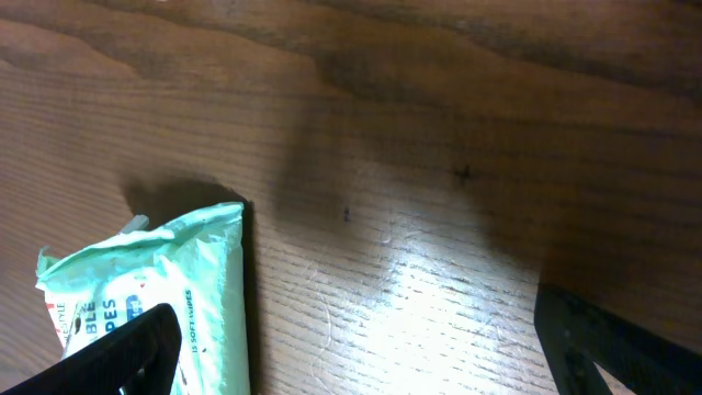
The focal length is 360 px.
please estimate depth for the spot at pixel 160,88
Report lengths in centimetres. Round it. It's about 13 cm away.
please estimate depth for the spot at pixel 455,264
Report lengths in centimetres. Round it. It's about 10 cm away.
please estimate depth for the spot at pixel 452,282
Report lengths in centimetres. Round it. It's about 11 cm away.
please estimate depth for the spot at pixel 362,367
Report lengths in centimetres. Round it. It's about 12 cm away.
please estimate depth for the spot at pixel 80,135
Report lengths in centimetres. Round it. It's about 16 cm away.
